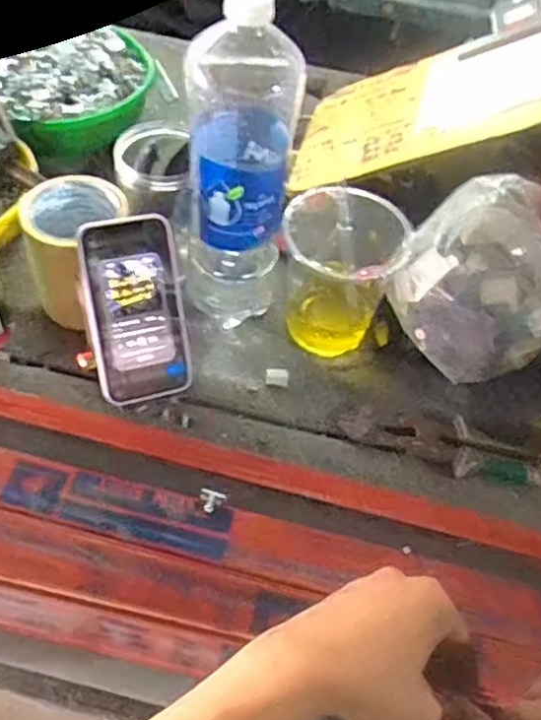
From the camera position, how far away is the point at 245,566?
51.9 cm

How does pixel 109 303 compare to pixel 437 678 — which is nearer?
pixel 437 678

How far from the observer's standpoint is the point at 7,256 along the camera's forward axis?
64.3 cm

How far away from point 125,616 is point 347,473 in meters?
0.235

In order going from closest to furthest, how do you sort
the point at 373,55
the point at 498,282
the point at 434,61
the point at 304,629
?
the point at 304,629, the point at 498,282, the point at 434,61, the point at 373,55

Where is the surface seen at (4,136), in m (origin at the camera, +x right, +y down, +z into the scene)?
(-0.271, -0.227, 0.660)

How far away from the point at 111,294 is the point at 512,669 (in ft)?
1.416

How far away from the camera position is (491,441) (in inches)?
24.43

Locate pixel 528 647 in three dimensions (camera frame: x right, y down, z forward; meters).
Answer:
(0.194, 0.217, 0.507)

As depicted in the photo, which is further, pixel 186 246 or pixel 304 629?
pixel 186 246

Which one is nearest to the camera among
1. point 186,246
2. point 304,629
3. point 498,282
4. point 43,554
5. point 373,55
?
point 304,629

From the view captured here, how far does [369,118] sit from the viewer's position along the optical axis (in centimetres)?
72.7

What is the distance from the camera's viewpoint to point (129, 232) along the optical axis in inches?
22.10

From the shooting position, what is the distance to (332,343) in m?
0.667

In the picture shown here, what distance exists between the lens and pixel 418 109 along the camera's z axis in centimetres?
68.0

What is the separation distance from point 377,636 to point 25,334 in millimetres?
439

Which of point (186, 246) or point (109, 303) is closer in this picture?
point (109, 303)

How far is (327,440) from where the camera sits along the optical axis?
24.02 inches

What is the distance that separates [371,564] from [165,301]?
284 mm

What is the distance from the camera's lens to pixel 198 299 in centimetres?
65.6

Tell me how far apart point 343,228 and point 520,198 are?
0.495ft

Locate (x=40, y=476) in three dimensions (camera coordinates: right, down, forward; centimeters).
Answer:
(-18.8, 9.5, 53.8)

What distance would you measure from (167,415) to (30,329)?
164mm
